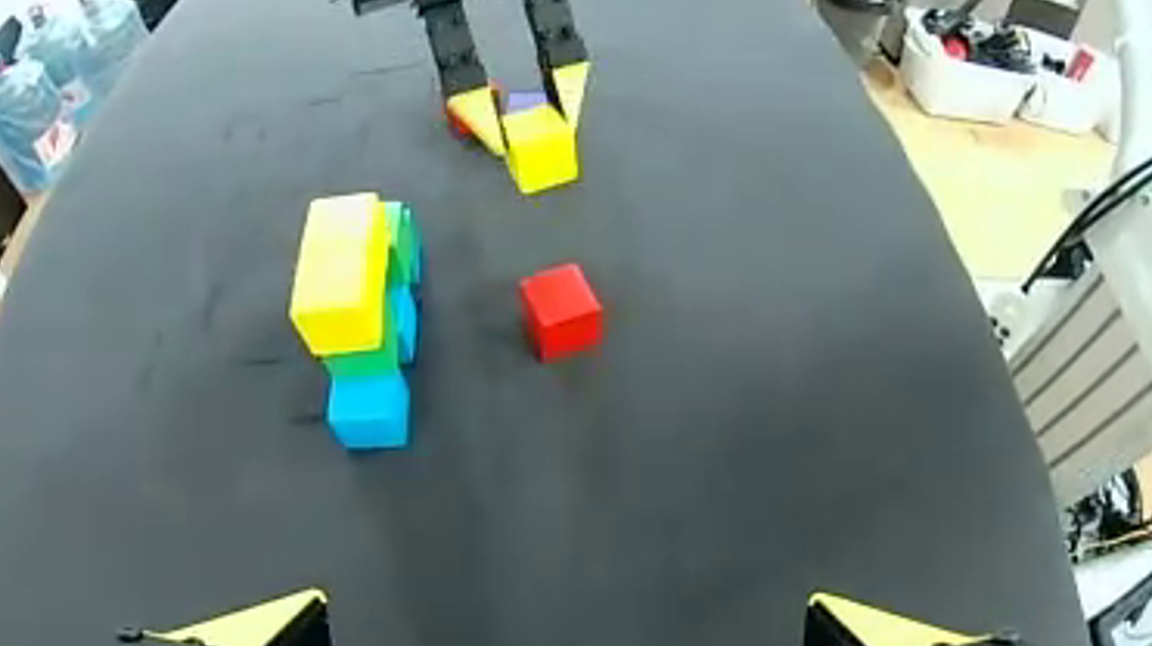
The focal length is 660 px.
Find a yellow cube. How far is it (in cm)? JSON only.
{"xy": [538, 131], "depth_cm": 30.8}
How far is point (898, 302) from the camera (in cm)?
34.2
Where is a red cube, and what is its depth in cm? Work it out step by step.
Position in the image: (557, 302)
Edges: (548, 272), (574, 352)
Size in pixels = sqrt((574 - 548)**2 + (352 - 272)**2) = 84 px
Real size ~ 4.0 cm
Depth = focal length * real size / size in pixels = 660 * 4.0 / 84 = 31.4 cm
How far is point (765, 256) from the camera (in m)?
0.360
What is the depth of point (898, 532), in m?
0.273
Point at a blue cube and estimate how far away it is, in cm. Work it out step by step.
Position in the image: (364, 405)
Edges: (327, 411), (408, 411)
Size in pixels = 408 - 327 = 81 px
Real size ~ 3.7 cm
Depth = focal length * real size / size in pixels = 660 * 3.7 / 81 = 30.1 cm
